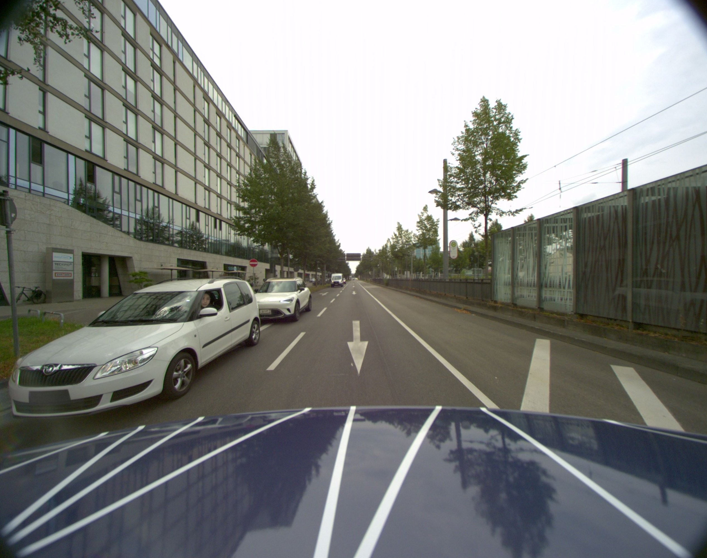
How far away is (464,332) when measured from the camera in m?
7.32

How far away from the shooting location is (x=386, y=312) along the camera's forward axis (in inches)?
458

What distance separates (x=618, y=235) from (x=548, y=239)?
1822 mm

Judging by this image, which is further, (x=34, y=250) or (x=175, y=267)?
(x=175, y=267)

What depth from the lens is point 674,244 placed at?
4.28m

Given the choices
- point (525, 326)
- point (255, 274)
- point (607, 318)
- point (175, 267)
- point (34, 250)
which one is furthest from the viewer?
point (255, 274)

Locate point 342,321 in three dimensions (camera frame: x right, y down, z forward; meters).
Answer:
(-0.41, 1.61, 9.49)

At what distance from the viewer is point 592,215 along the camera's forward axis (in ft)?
19.0

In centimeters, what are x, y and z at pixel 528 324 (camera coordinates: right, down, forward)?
(516, 134, 743)

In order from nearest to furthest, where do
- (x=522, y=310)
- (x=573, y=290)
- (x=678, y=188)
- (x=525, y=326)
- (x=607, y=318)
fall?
(x=678, y=188) < (x=607, y=318) < (x=573, y=290) < (x=525, y=326) < (x=522, y=310)

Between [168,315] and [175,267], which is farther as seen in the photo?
[175,267]

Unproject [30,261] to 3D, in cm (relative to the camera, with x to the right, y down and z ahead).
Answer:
(-1888, -102, 1481)

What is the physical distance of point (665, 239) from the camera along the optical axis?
4387 millimetres

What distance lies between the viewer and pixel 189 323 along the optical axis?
382 centimetres

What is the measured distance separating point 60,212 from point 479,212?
24992mm

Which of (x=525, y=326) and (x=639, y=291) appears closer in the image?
(x=639, y=291)

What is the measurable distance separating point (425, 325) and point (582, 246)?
452 centimetres

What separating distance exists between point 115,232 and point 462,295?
1016 inches

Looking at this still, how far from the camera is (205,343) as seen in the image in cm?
400

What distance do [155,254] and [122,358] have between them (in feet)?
88.5

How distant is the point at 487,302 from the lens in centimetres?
1012

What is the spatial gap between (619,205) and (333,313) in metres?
9.69

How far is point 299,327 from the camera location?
8.87m
